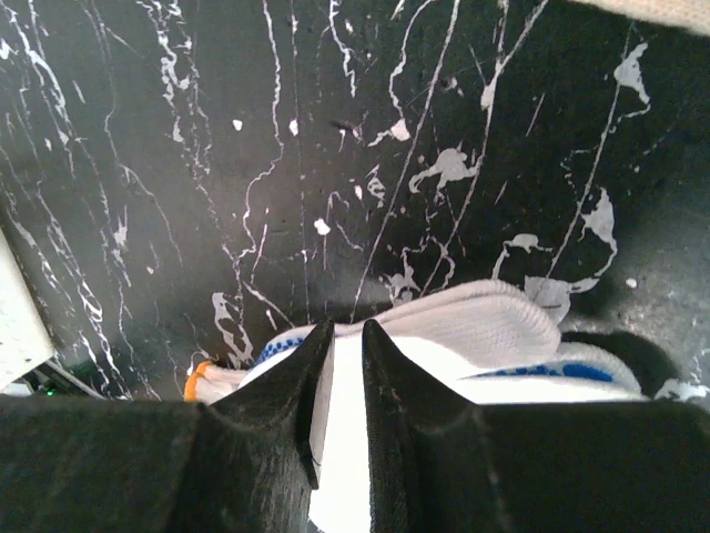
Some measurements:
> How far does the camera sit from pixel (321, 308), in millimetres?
I'd say 182 millimetres.
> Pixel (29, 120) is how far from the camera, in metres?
Maybe 0.243 metres.
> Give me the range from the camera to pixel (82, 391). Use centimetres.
44.5 centimetres.
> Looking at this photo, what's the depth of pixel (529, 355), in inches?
Depth: 5.2 inches.
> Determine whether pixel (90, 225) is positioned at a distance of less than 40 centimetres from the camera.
Yes.
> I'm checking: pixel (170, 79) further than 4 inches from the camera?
Yes.
